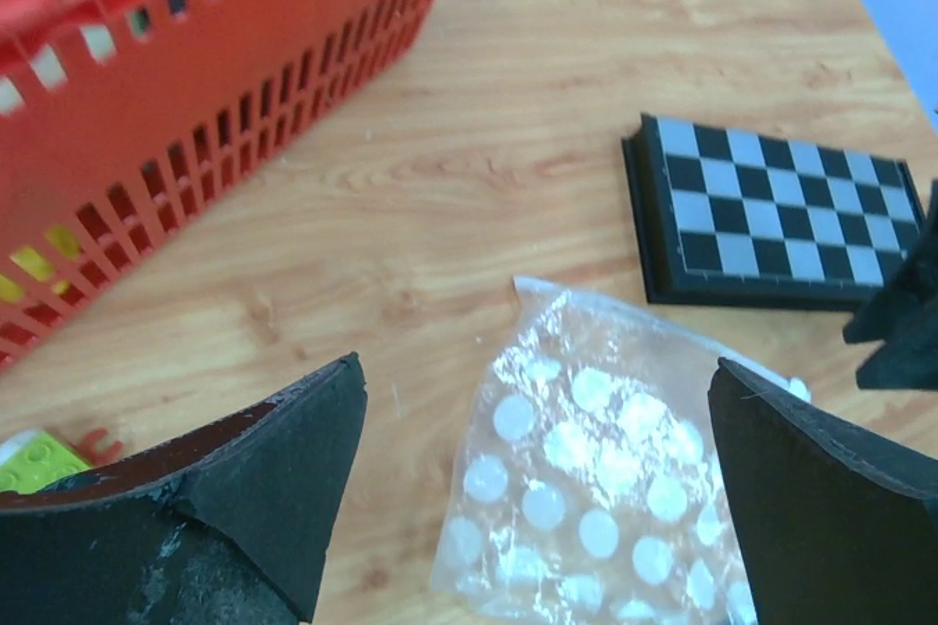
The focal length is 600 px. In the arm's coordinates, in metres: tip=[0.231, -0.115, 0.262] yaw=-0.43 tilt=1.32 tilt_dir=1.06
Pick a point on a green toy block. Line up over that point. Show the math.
Green toy block: at (32, 461)
Going straight down, the gripper lands at: (402, 480)
Offset right in the image ≈ -0.174 m
Offset up in the image ≈ -0.007 m (as if seen from straight overhead; perspective puts the point's pixel above the landing spot)
Image right, in the arm's axes = (cos(yaw), sin(yaw)) = (cos(-0.43), sin(-0.43)) = (0.909, -0.417)
Image up, in the arm's axes = (-sin(yaw), cos(yaw)) = (0.417, 0.909)
Move = offset right × image right + offset up × image up = -0.174 × (0.909, -0.417) + (-0.007) × (0.417, 0.909) = (-0.161, 0.066) m
Goal = tip + move = (0.231, -0.115) + (-0.161, 0.066) = (0.070, -0.049) m
Length of the move = √((-0.161)² + 0.066²) = 0.174 m
Lined up to begin with (within 0.02 m)? 0.174 ≥ 0.02, so no
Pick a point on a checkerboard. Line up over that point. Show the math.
Checkerboard: at (774, 209)
Going straight down, the gripper lands at: (402, 480)
Offset right in the image ≈ 0.289 m
Offset up in the image ≈ 0.237 m
Image right, in the arm's axes = (cos(yaw), sin(yaw)) = (cos(-0.43), sin(-0.43)) = (0.909, -0.417)
Image up, in the arm's axes = (-sin(yaw), cos(yaw)) = (0.417, 0.909)
Move = offset right × image right + offset up × image up = 0.289 × (0.909, -0.417) + 0.237 × (0.417, 0.909) = (0.362, 0.095) m
Goal = tip + move = (0.231, -0.115) + (0.362, 0.095) = (0.593, -0.020) m
Length of the move = √(0.362² + 0.095²) = 0.374 m
Lined up to begin with (within 0.02 m)? 0.374 ≥ 0.02, so no
